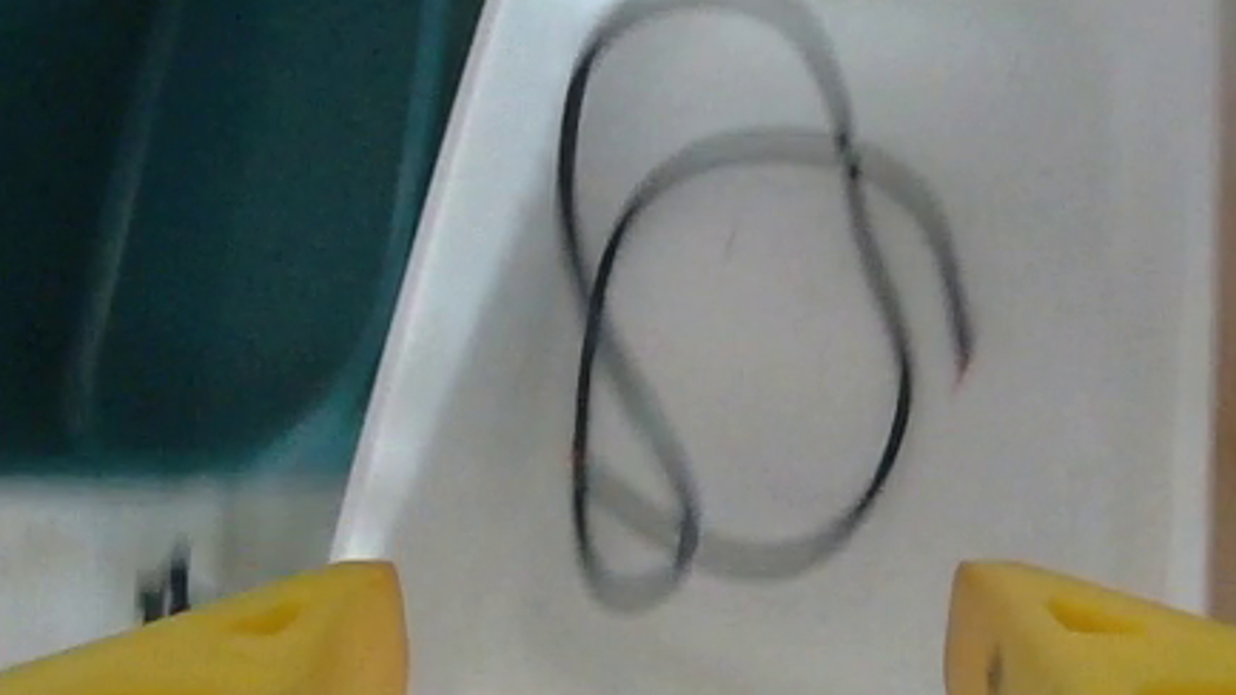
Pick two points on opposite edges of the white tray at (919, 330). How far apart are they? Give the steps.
Actual size: about 16.3 cm
Edge pixels: (397, 323), (1211, 334)
Size in pixels = sqrt((1211 - 397)^2 + (334 - 323)^2) = 814 px
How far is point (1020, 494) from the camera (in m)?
0.254
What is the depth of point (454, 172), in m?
0.255
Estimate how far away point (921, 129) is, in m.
0.296
